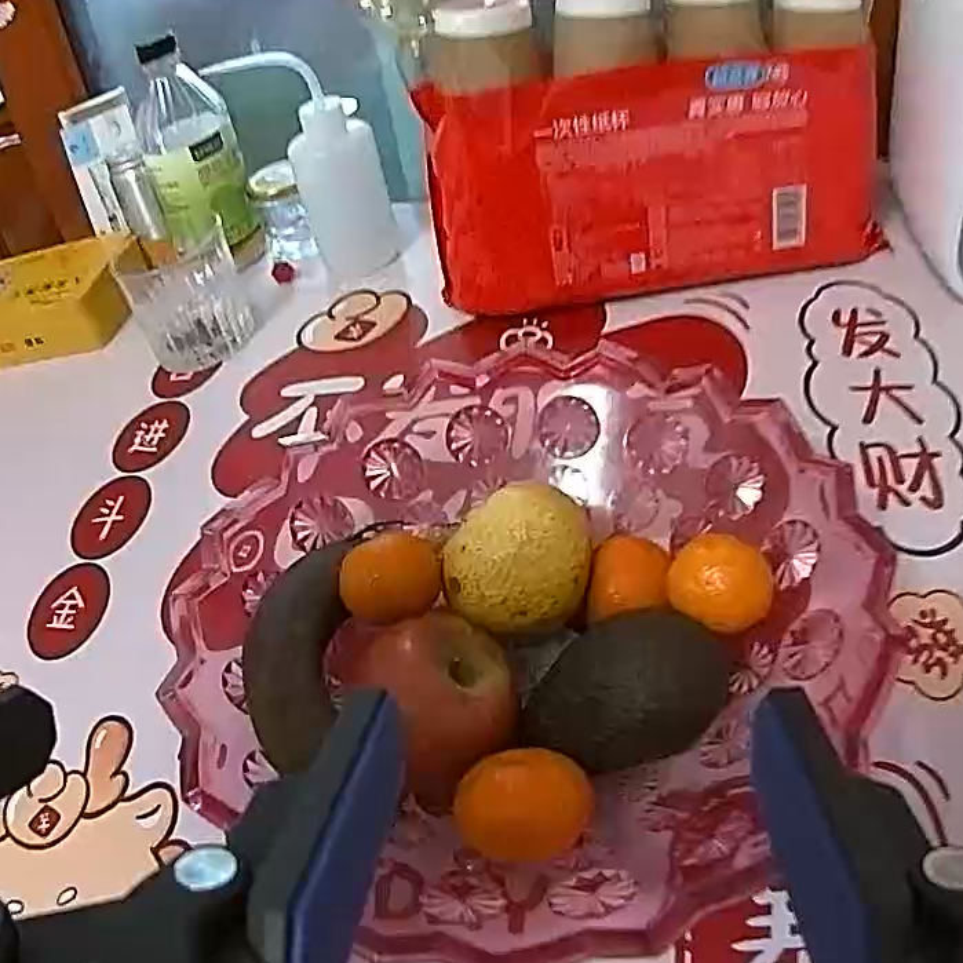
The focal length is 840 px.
Q: width of the orange near column 522, row 802? Answer in cm. Reply in plain English.
A: In reality, the orange near column 522, row 802 is 4.7cm wide.
